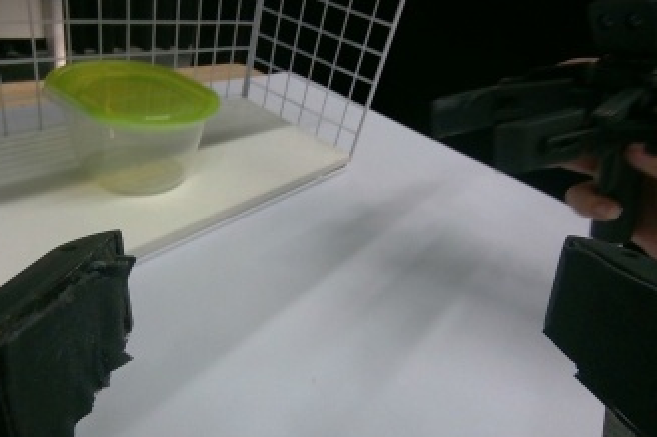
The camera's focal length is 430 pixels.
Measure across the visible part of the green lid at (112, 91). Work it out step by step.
Real size ≈ 10.9 cm
Opposite edges: (44, 84), (219, 104)
Apparent size = √((219 − 44)² + (104 − 84)²) = 176 px
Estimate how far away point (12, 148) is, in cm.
30.3
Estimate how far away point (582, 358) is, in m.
0.082
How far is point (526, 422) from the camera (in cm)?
24.1
